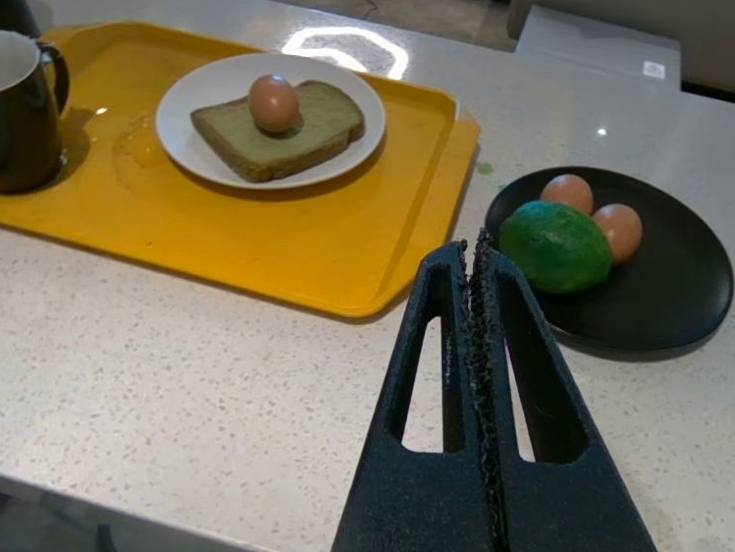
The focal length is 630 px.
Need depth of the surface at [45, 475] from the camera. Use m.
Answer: 0.376
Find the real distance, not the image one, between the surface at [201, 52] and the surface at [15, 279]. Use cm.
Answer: 32.0
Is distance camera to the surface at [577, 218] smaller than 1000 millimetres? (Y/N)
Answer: Y
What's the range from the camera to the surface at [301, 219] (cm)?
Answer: 52.5
